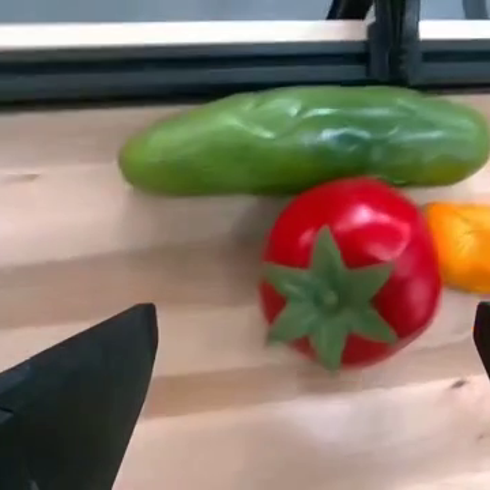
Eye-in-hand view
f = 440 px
Which way should the camera pan to bring the red tomato near (x=349, y=312) to the centre of the view, left or right? Return JSON. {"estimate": "right"}
Turn the photo upside down with a half-turn. Is the red tomato near (x=349, y=312) then to the right or left of the cucumber? Return JSON. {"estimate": "left"}
